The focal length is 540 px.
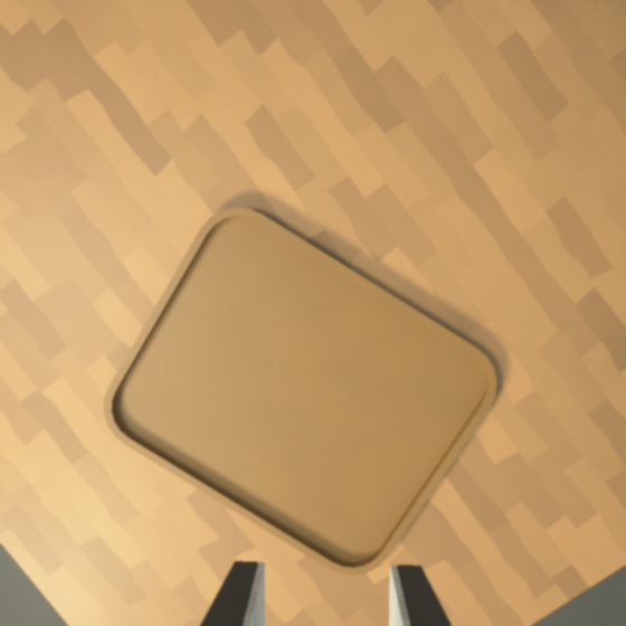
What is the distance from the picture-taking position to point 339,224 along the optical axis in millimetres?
366

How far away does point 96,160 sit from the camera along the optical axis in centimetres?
36.9

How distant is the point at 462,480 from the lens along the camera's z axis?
0.382 meters

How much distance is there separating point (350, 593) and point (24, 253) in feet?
1.099

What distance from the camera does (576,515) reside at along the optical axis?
0.381 meters

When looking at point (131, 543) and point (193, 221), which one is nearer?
point (193, 221)

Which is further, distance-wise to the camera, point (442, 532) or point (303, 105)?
point (442, 532)

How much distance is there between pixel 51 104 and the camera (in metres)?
0.366

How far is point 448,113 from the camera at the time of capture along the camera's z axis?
0.356m

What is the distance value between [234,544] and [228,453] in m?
0.070

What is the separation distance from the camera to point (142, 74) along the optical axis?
1.187 feet

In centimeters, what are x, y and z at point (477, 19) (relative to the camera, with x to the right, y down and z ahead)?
(10.6, -18.8, 34.9)

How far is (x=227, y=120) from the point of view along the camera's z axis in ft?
1.189

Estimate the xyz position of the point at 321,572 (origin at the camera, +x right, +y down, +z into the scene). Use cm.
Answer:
(0.6, 18.8, 39.4)

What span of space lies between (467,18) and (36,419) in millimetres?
401

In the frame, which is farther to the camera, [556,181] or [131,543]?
[131,543]

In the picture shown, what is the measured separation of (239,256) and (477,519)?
248mm
